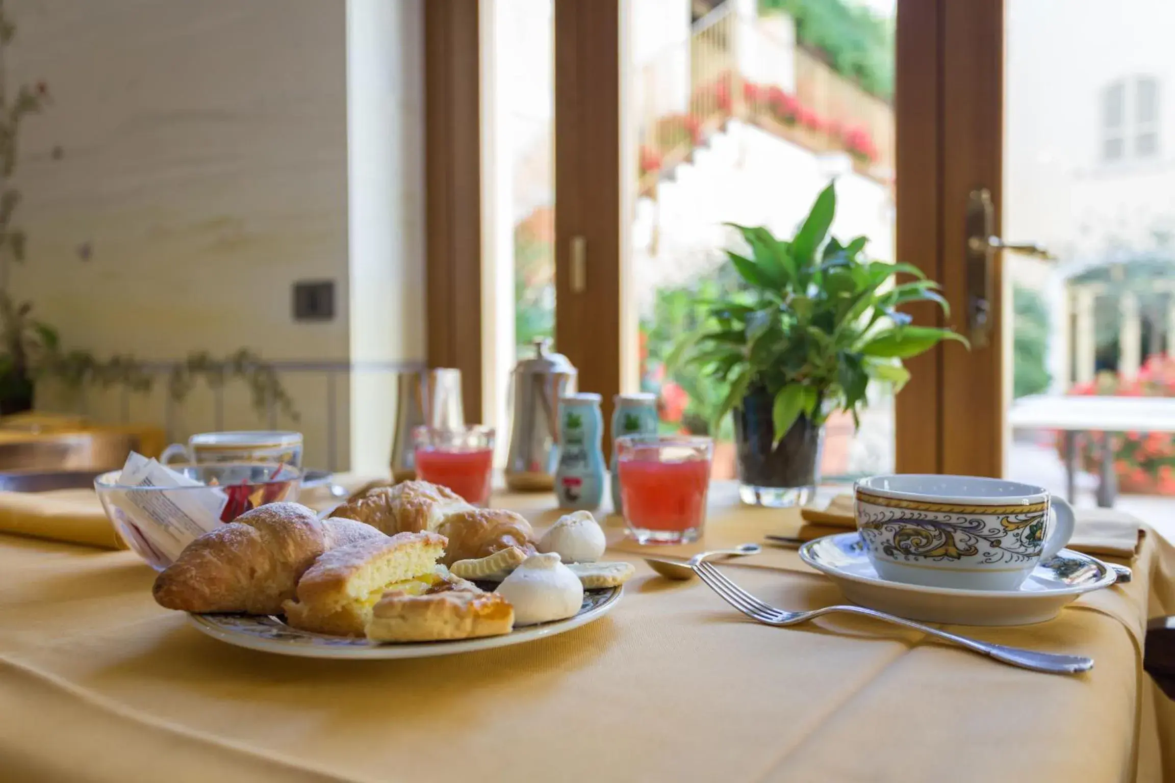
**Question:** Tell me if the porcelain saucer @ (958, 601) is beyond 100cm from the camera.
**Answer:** No

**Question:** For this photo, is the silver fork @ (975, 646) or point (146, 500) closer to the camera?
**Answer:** The silver fork @ (975, 646)

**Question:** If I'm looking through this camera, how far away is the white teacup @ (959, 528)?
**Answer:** 68.6cm

